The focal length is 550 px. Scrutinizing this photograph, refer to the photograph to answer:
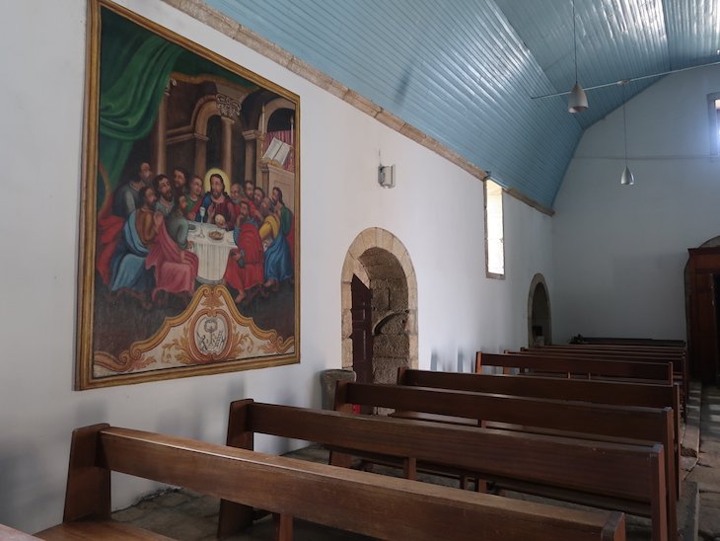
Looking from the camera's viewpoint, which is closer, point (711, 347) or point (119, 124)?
point (119, 124)

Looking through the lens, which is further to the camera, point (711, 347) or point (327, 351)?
point (711, 347)

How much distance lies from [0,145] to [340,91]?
9.50 ft

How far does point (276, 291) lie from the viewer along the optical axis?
398cm

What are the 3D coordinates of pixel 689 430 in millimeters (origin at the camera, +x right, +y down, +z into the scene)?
(3206, 1558, 5336)

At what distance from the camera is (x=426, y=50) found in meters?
5.45

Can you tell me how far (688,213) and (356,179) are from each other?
840cm

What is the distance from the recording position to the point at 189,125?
3.39m

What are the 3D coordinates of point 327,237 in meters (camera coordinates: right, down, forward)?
(-0.27, -0.28, 4.58)

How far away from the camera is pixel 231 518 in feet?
8.50

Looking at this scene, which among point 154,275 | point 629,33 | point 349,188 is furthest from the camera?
point 629,33

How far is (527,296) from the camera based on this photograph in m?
9.73

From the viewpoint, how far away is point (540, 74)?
7.74 metres

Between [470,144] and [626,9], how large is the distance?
2.88 meters

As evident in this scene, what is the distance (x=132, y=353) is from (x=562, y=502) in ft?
8.33

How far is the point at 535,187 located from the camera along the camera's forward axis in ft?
33.4

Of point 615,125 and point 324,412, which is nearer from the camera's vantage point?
point 324,412

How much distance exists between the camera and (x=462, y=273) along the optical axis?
23.5ft

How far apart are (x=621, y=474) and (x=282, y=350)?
8.41 feet

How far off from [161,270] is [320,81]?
2232 mm

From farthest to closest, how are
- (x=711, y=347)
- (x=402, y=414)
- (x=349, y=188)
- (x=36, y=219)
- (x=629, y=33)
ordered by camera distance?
(x=711, y=347)
(x=629, y=33)
(x=349, y=188)
(x=402, y=414)
(x=36, y=219)

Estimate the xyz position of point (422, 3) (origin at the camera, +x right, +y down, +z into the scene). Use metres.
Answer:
(0.57, -2.43, 5.00)

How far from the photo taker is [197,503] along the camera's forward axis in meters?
3.02
